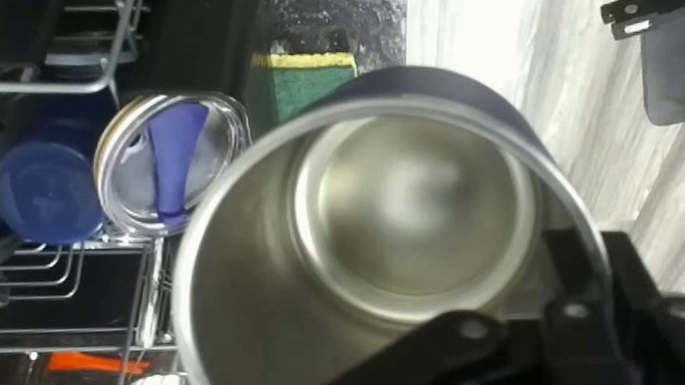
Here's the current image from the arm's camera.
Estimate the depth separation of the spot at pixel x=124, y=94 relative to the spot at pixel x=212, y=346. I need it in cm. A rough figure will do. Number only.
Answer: 21
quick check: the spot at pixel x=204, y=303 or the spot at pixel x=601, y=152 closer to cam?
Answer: spot at pixel x=204, y=303
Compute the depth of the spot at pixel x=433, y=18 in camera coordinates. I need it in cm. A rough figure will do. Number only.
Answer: 163
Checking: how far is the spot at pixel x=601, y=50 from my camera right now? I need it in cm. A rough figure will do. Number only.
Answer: 166
